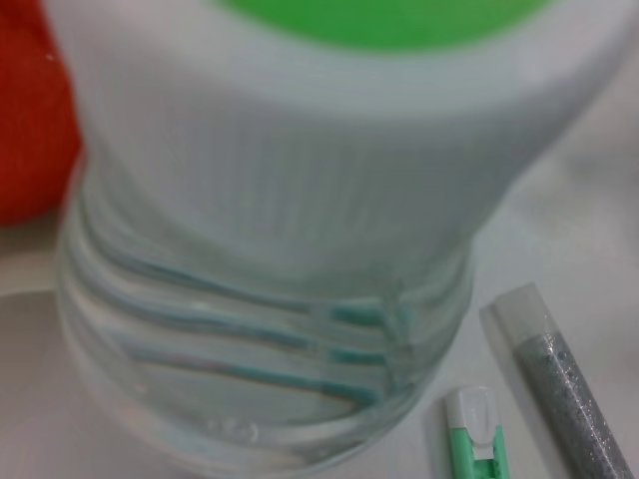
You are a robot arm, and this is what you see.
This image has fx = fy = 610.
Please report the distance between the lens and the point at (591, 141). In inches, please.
It's roughly 9.4 in from the lens.
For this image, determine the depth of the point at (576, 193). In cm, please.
The camera is 23.1 cm from the point at (576, 193).
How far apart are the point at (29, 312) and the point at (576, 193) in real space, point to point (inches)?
7.7 in or so.
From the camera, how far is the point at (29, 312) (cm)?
The depth is 19.2 cm.
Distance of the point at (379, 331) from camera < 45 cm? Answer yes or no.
Yes
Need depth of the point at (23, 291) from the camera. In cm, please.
Approximately 19.2 cm.
